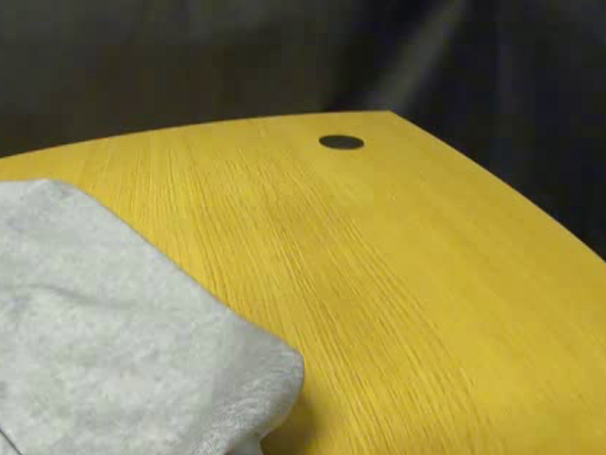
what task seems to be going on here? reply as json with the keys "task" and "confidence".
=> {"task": "possibly handling or folding a grey cloth on a table", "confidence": "low"}
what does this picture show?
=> a grey piece of fabric lies on a yellowish wood-grain table with a dark round spot near its far corner, against a dark backdrop.
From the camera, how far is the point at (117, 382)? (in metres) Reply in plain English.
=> 0.215 metres from the camera.
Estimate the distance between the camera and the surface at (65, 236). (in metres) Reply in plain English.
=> 0.343 metres or so.
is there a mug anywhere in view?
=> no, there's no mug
